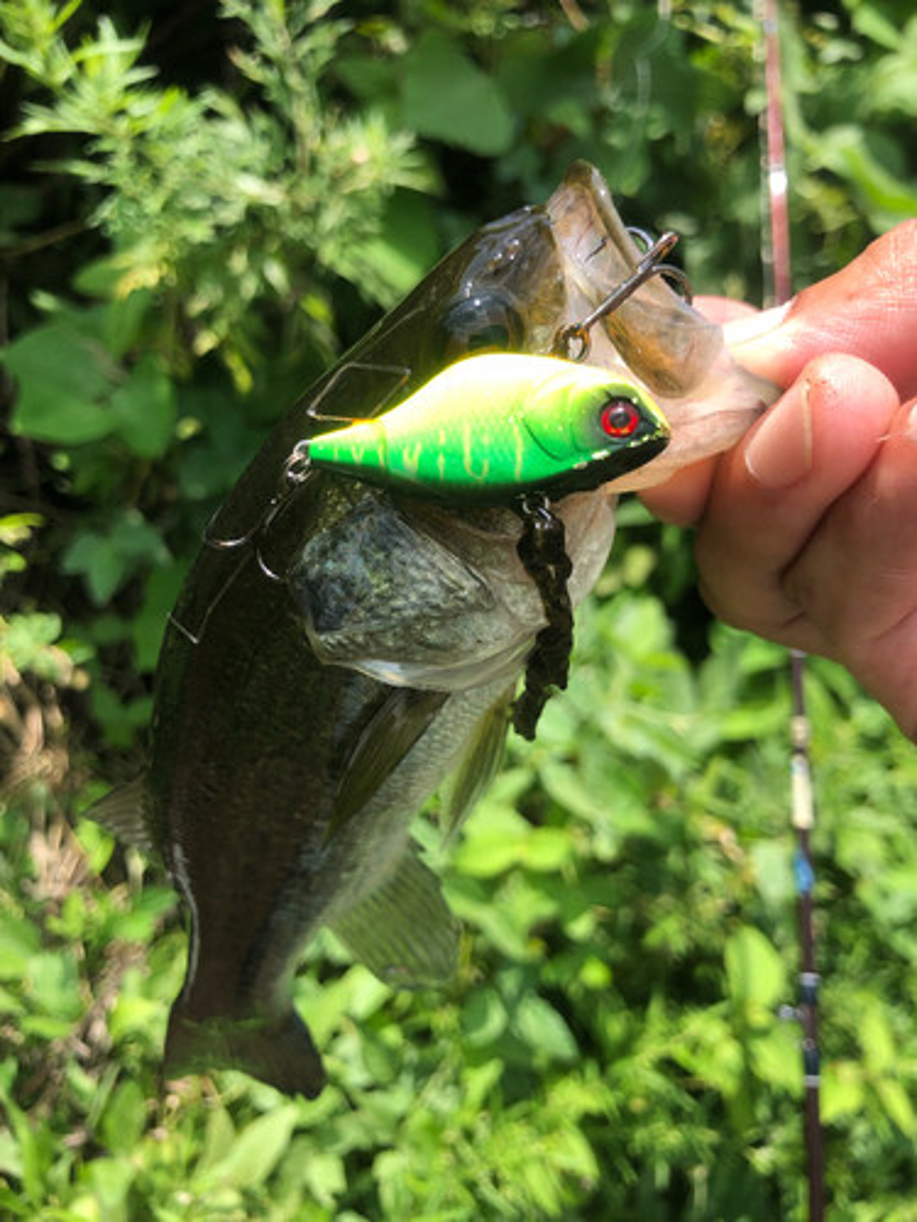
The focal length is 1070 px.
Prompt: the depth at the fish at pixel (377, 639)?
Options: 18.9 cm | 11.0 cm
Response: 18.9 cm

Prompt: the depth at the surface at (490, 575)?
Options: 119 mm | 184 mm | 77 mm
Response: 184 mm

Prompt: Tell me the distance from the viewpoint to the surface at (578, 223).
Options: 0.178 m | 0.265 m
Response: 0.178 m

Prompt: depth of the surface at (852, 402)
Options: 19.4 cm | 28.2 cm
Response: 19.4 cm

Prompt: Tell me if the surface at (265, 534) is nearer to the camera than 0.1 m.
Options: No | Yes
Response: No

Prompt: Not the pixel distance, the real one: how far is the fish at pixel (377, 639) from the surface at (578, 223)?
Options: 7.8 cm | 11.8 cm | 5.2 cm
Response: 7.8 cm

